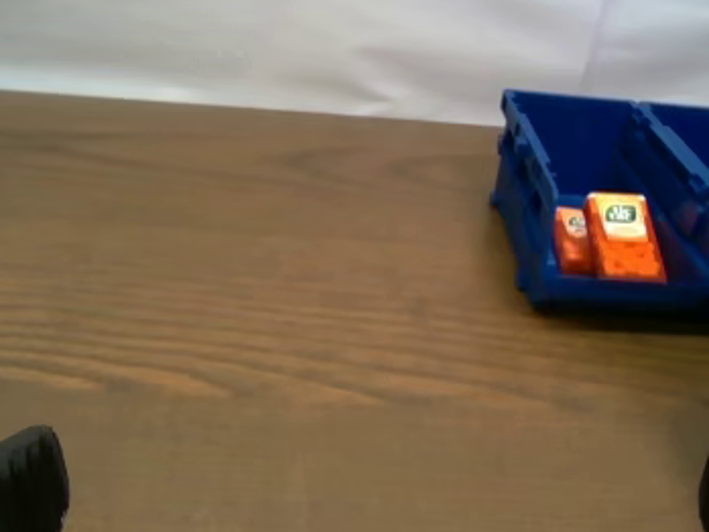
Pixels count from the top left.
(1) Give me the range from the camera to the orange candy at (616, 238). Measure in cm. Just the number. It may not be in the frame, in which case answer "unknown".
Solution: 38.2
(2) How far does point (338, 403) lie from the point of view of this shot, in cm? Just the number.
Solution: 32.1
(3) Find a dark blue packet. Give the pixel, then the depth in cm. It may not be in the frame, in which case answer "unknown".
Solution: unknown
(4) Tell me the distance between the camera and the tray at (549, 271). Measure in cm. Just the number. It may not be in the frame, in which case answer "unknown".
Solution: 35.6
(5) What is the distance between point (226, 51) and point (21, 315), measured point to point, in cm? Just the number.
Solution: 30.9
